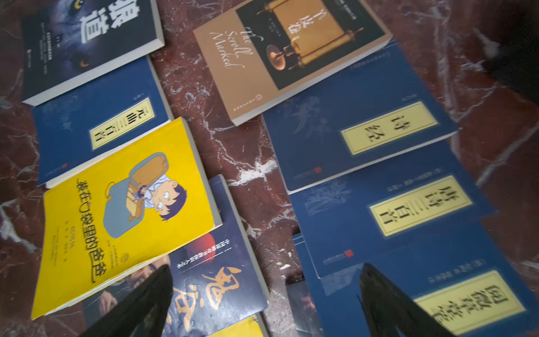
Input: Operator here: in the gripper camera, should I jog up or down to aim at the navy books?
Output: Up.
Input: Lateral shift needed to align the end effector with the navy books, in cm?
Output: Right by 10.7 cm.
